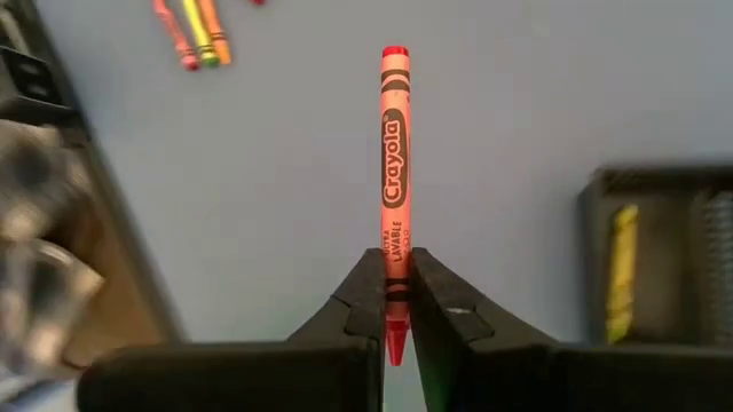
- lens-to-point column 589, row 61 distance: 269mm
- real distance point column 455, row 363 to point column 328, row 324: 24mm
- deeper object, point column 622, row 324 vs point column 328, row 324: point column 622, row 324
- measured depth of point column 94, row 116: 316mm
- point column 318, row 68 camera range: 293mm
